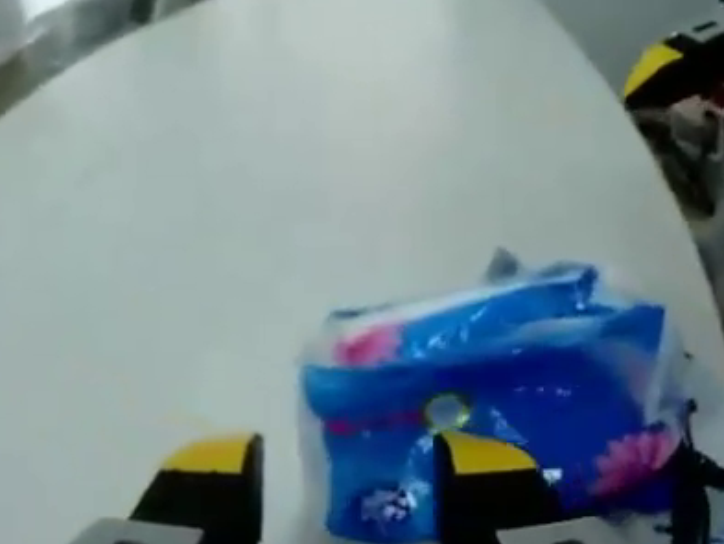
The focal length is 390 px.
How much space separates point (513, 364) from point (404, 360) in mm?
38

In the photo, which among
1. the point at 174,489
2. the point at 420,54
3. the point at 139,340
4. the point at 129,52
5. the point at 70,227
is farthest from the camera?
the point at 129,52

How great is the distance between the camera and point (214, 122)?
360 millimetres

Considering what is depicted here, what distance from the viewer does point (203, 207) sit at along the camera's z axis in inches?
10.57

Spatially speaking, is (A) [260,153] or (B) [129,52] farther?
(B) [129,52]

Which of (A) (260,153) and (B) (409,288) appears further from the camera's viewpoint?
(A) (260,153)

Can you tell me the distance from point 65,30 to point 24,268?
8.301 ft

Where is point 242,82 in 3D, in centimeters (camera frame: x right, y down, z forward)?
(-14.8, -23.8, 43.3)

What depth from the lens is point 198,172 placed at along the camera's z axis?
299 millimetres

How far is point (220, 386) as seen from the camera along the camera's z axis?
179mm

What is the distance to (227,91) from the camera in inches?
16.29

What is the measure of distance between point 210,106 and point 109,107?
0.19m

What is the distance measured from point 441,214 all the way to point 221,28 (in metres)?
0.72

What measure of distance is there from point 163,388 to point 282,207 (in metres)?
0.15

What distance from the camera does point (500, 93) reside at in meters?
0.40

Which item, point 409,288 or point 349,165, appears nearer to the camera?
point 409,288

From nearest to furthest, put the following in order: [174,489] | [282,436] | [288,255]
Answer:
1. [174,489]
2. [282,436]
3. [288,255]

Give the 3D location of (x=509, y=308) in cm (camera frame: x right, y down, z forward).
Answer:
(6.2, 1.5, 15.5)

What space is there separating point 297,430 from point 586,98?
505 millimetres

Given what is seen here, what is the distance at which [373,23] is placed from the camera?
62.2 centimetres

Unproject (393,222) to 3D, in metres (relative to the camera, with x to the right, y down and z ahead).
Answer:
(0.020, -0.032, 0.253)

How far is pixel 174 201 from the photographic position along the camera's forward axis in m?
0.28

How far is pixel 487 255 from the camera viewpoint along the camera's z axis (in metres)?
0.23
